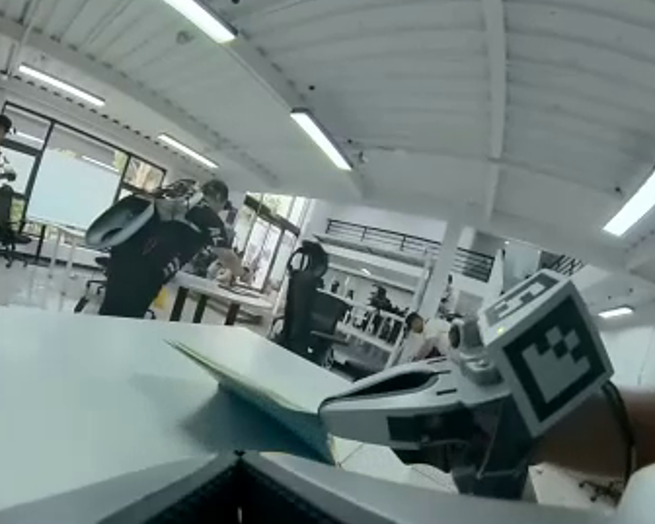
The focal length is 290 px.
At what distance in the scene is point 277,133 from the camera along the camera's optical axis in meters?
3.908

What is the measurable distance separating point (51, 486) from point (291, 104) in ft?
10.786

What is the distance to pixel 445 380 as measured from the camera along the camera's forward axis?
205 millimetres

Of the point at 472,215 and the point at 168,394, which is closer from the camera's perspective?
the point at 168,394

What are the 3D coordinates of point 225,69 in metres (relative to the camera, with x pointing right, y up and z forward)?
(-0.925, 2.053, 2.733)

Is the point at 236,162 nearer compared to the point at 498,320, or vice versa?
the point at 498,320

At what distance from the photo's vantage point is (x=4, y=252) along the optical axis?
2.540 meters

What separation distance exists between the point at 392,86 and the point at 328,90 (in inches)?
24.98

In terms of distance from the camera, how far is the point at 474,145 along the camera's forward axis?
9.906 feet

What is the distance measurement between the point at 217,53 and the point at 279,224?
2894 millimetres

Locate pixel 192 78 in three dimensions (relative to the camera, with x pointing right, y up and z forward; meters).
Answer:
(-1.402, 2.188, 2.947)

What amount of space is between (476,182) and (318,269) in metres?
3.254

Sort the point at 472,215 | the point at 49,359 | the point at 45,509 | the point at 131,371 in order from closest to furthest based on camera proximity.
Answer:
the point at 45,509, the point at 49,359, the point at 131,371, the point at 472,215

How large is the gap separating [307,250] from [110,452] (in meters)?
1.221

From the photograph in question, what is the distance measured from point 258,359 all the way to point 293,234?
4.521 m

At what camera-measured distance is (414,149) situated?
3.477m

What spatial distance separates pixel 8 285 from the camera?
1979 millimetres

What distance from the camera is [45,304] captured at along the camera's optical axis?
79.66 inches

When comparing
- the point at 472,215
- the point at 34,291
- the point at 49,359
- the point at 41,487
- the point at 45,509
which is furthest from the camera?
the point at 472,215

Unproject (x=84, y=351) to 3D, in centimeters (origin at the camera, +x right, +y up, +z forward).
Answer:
(-34.7, -12.5, 31.6)

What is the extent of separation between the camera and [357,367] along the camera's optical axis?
3.970ft

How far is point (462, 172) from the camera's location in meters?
3.627

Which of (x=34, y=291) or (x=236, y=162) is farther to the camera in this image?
(x=236, y=162)
